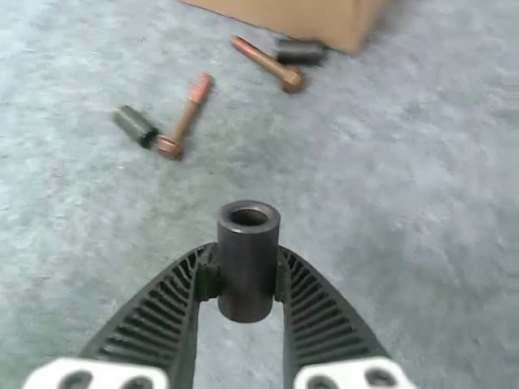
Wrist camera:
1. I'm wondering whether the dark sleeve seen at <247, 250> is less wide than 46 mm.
Yes.
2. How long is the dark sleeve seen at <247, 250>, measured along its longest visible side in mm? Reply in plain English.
Approximately 41 mm.
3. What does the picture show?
A gripper holds a dark hollow cylinder above a mottled grey surface, with two copper-coloured bolts, two more dark cylinders and part of a tan object further back.
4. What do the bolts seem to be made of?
They seem to be made of metal.
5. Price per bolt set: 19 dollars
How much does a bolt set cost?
A bolt set costs 19 dollars.
